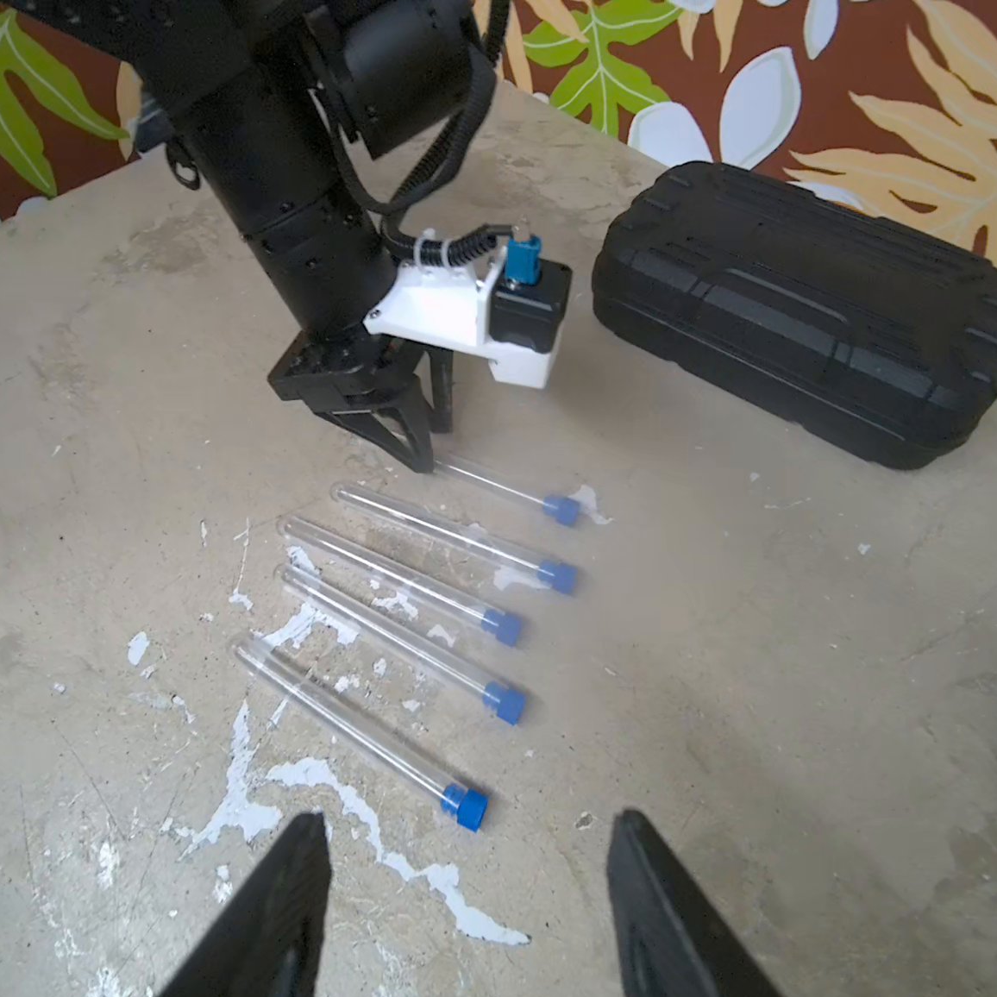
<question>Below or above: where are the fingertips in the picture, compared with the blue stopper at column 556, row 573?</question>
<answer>Below.</answer>
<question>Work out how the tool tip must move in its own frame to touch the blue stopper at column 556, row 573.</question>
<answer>5.0 centimetres right / 8.6 centimetres down / 21.8 centimetres forward.</answer>
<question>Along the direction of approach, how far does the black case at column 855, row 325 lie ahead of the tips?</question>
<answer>29.1 centimetres.</answer>
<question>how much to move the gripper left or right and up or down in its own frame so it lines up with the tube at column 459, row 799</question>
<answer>0.4 centimetres left / 14.6 centimetres down.</answer>
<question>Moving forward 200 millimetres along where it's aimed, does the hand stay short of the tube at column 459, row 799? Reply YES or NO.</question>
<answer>NO.</answer>
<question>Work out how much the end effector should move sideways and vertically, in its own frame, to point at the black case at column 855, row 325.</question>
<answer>22.8 centimetres right / 2.9 centimetres up.</answer>
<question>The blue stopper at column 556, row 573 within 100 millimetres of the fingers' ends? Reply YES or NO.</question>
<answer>NO.</answer>
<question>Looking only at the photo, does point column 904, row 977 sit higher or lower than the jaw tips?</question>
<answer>Lower.</answer>
